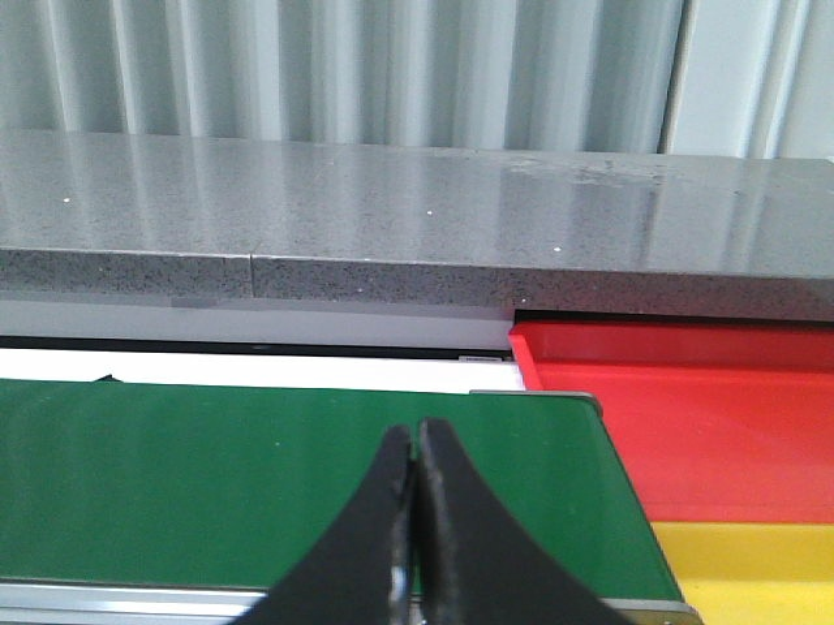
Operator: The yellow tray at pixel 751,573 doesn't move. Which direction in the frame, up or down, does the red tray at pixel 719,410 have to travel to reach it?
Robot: Down.
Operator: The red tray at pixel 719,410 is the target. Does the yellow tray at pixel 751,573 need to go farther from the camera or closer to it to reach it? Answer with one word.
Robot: Farther.
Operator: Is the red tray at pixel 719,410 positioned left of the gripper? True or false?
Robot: False.
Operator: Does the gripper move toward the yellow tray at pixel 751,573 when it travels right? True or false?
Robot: True.
